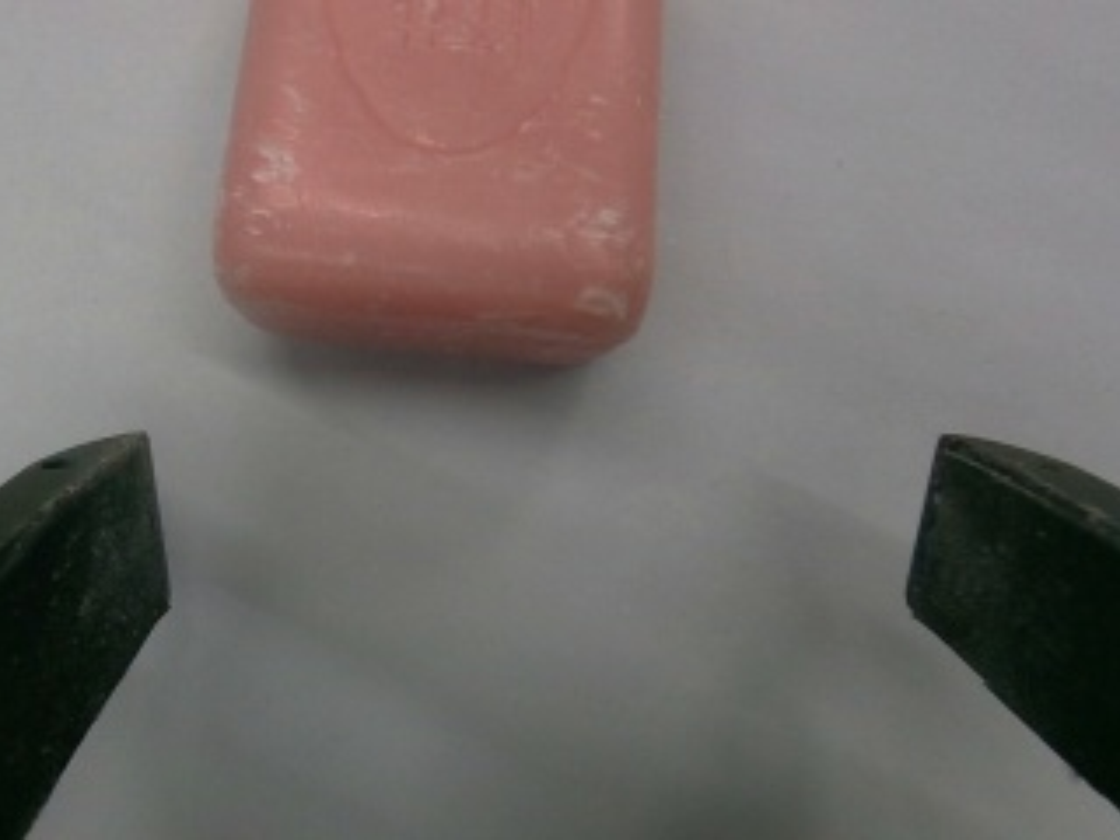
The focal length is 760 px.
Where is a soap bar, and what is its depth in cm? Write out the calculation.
Pixel: (435, 211)
Opposite edges: (227, 168), (654, 184)
Apparent size = sqrt((654 - 227)^2 + (184 - 168)^2) = 427 px
Real size ≈ 4.9 cm
Depth = focal length * real size / apparent size = 760 * 4.9 / 427 = 8.7 cm
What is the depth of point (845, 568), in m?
0.107
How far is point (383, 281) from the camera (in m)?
0.085
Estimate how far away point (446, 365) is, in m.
0.110
